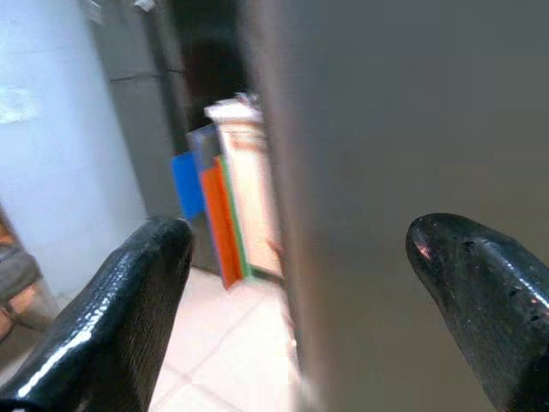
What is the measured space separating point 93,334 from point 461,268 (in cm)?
7.5

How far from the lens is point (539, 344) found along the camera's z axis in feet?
0.19

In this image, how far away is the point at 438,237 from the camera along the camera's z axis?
8.6 centimetres

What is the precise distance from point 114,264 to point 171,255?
0.054ft

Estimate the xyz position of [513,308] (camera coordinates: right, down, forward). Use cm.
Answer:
(4.4, 2.0, 6.2)

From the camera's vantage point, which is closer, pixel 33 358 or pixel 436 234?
pixel 33 358

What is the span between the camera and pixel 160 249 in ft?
0.26

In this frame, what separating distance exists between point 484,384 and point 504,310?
21 millimetres

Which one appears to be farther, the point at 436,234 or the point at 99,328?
the point at 436,234

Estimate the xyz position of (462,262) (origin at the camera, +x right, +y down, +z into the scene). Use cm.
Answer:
(4.2, 1.4, 7.6)

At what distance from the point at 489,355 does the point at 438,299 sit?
19 mm

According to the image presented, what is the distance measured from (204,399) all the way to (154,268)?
98.4 cm

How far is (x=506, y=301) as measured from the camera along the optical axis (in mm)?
64

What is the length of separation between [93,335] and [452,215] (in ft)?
0.29

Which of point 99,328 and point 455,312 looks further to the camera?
point 455,312

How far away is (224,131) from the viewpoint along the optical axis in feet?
3.35

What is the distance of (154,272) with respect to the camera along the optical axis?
73mm

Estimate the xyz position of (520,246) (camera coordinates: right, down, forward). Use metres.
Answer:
(0.052, 0.010, 0.072)

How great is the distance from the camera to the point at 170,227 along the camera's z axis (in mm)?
90

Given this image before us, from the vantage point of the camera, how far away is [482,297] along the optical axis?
0.07 meters

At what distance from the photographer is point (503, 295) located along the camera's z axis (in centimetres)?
6.4
